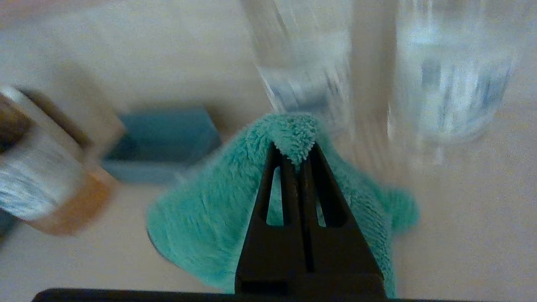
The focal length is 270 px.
The range from the camera to the blue box at (161, 142) is 28.0 centimeters.
The real width of the blue box at (161, 142) is roughly 6.7 centimeters.
